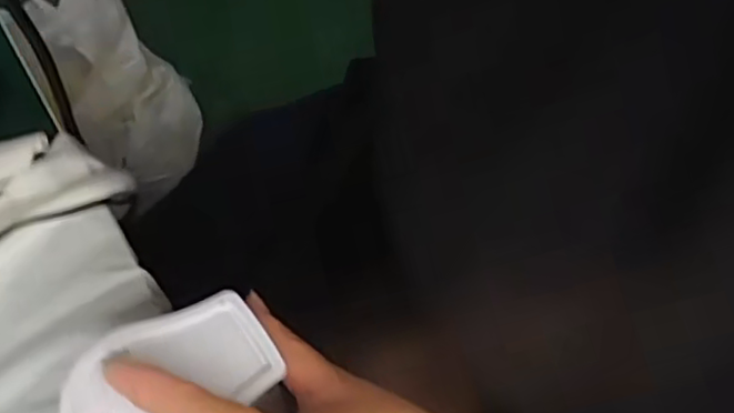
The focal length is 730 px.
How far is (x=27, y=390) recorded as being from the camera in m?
0.320

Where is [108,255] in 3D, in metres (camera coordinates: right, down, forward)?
(-0.130, 0.025, 0.354)

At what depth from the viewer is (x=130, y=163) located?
93.8 centimetres

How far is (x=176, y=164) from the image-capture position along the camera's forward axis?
1.008m

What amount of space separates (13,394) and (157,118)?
0.674m

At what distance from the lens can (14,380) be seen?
0.320m

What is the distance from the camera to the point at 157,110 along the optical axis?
37.41 inches

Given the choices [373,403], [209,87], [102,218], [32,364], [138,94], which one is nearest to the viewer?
[373,403]

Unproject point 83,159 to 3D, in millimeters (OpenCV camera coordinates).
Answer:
(-149, -25, 374)

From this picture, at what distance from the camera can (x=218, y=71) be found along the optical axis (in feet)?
4.149

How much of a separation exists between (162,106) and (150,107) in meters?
0.026

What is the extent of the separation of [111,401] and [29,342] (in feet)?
0.261

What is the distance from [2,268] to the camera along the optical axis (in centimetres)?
33.5

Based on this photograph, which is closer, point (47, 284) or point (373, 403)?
point (373, 403)

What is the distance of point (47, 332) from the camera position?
1.098ft

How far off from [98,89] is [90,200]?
1.814 feet

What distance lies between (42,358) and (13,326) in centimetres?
2.3

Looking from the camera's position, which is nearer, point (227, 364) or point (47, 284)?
point (227, 364)

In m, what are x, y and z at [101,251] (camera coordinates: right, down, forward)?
(-0.133, 0.022, 0.354)

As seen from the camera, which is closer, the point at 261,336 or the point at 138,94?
the point at 261,336

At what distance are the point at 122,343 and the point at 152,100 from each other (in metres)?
0.699

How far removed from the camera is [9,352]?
1.077ft

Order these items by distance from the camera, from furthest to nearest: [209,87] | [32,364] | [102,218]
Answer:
[209,87]
[102,218]
[32,364]
